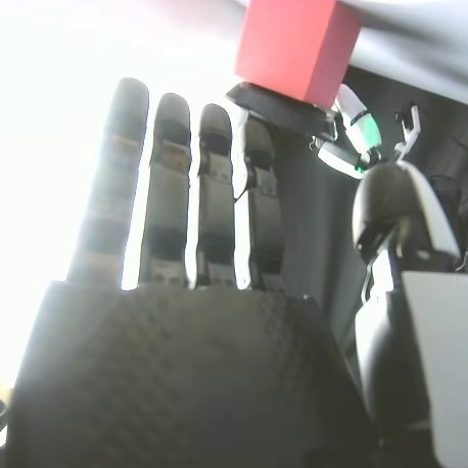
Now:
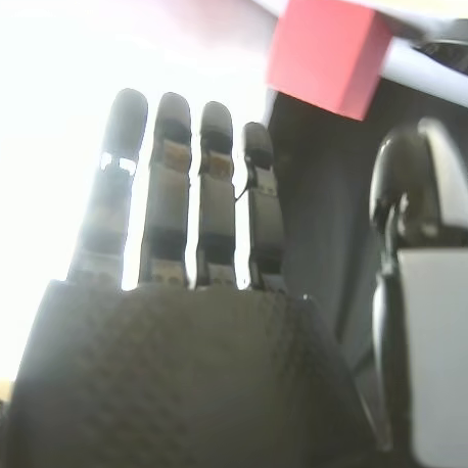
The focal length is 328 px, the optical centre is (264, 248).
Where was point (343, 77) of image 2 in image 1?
[309, 65]
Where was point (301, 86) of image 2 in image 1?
[269, 76]
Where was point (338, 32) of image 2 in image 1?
[302, 21]
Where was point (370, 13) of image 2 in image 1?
[332, 2]
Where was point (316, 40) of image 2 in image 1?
[281, 29]
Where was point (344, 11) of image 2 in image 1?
[308, 0]
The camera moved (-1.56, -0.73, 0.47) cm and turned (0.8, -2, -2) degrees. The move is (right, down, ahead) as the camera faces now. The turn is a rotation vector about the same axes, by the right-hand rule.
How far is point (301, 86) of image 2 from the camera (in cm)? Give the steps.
Same point in image 1: (269, 76)
Lens distortion: small
Corrected for the turn = (269, 76) rotated by (-0.8, 2, 2) degrees = (286, 82)
Disparity in x = 286 - 301 = -15 px
Pixels from centre = 286 - 264 = 22 px
Depth = (focal length * move right - pixels from centre * move ahead) / disparity = (328 * (-1.56) - 22 * 0.47) / (-15) = (-511.68 - 10.34) / (-15) = -522.02 / (-15) = 34.8 cm
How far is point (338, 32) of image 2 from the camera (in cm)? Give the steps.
Same point in image 1: (302, 21)
Lens distortion: too large to triangulate
Depth ~ 30.7 cm
